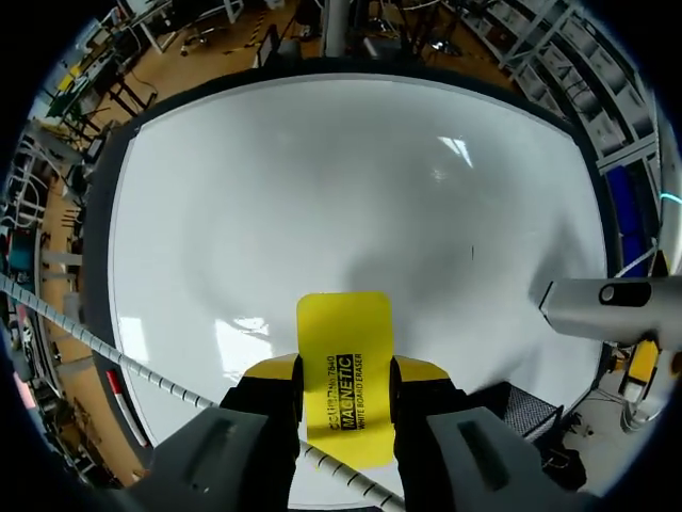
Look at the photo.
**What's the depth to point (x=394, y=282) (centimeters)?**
Somewhere near 19.6 centimeters.

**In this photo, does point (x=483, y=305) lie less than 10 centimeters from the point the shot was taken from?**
no

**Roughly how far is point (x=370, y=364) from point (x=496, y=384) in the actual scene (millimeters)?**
Close to 217 millimeters.

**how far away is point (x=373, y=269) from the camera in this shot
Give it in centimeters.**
It's about 19.6 centimeters away.

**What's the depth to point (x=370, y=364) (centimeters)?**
Maybe 9.5 centimeters.

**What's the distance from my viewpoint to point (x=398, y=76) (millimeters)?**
Somewhere near 220 millimeters.

